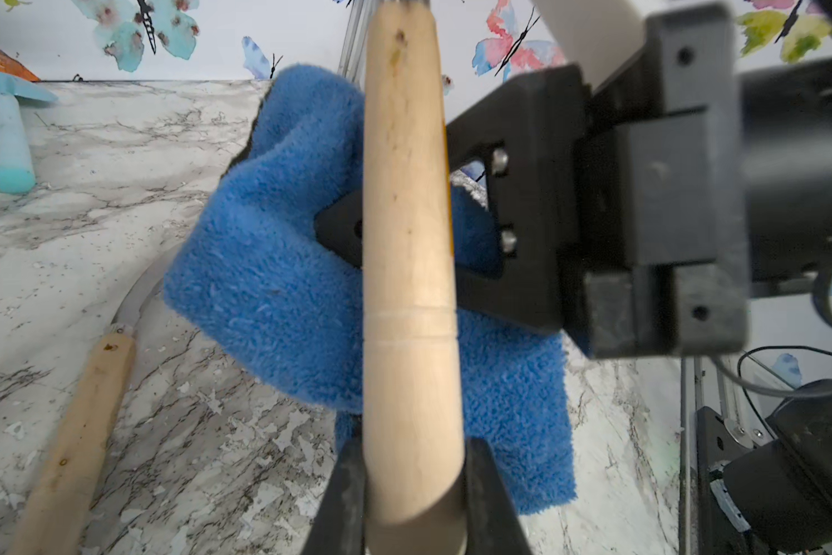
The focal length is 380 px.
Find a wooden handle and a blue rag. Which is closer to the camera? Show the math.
Wooden handle: at (44, 548), depth ≈ 15.4 cm
Blue rag: at (256, 281), depth ≈ 9.9 cm
Depths: 9.9 < 15.4
Answer: blue rag
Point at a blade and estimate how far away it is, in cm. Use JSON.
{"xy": [148, 283], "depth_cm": 27.3}
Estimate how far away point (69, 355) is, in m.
0.23
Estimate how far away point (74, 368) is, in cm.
22.3
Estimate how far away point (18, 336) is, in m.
0.22
